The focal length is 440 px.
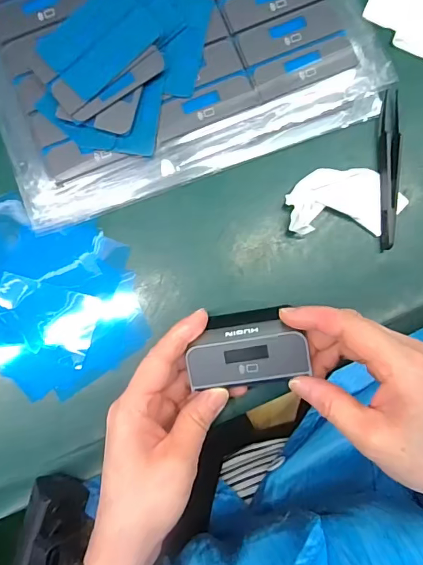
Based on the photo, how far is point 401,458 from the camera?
23.0 cm

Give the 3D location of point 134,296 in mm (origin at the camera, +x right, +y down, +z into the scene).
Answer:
(-55, 10, 314)

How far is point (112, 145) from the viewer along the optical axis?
0.975 feet

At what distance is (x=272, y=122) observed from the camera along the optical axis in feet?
1.004

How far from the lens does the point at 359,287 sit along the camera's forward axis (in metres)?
0.311

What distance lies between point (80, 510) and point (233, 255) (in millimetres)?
195

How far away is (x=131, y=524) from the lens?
238 millimetres

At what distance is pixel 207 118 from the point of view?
0.989 ft

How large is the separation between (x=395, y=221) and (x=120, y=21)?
0.754ft

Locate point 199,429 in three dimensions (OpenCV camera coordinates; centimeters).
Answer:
(-0.7, 8.6, 26.0)

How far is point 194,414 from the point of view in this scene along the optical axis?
26.4cm

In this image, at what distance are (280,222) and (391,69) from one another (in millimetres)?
134

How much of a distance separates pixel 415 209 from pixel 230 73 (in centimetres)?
16.3

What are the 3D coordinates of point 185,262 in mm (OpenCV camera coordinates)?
(-19, -14, 313)

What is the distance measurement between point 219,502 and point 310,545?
0.193 m

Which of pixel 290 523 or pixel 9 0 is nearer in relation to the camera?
pixel 290 523

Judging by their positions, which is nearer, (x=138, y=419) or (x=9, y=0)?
(x=138, y=419)

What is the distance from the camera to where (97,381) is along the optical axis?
31.0cm

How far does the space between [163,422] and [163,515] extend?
5.3 centimetres

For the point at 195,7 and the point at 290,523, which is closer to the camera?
the point at 290,523

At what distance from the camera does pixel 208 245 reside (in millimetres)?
314
